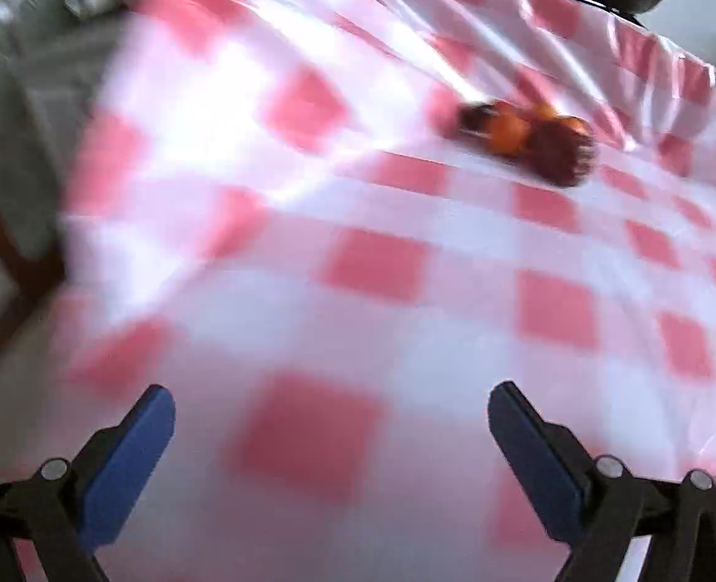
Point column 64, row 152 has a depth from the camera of 800 millimeters.
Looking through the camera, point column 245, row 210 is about 230 millimeters away.
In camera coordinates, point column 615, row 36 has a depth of 288 millimeters.
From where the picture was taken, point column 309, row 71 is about 232 millimeters away.
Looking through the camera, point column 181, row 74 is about 173 millimeters away.
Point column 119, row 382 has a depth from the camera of 154 millimeters.
